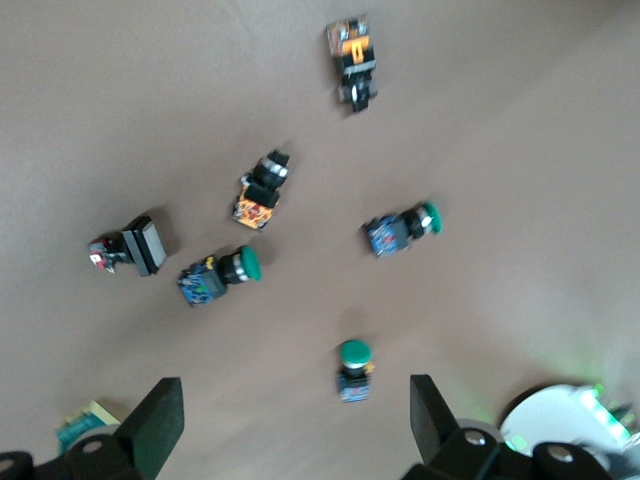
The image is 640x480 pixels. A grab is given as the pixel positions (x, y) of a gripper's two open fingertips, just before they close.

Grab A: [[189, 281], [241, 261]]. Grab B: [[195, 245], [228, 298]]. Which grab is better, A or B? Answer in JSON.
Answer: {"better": "B", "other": "too_narrow"}

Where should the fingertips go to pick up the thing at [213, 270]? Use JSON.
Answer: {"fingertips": [[206, 247], [232, 290]]}

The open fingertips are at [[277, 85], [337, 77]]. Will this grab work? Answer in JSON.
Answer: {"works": false, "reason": "finger_hits_object"}

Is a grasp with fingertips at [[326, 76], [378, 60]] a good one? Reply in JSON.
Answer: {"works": true}

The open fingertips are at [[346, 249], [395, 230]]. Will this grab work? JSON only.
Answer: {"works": false, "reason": "finger_hits_object"}

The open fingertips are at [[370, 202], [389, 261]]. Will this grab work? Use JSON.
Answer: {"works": true}

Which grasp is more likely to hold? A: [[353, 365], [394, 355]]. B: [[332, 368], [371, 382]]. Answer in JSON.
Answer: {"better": "B", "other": "finger_hits_object"}

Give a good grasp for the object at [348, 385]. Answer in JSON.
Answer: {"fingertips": [[334, 363], [377, 356]]}

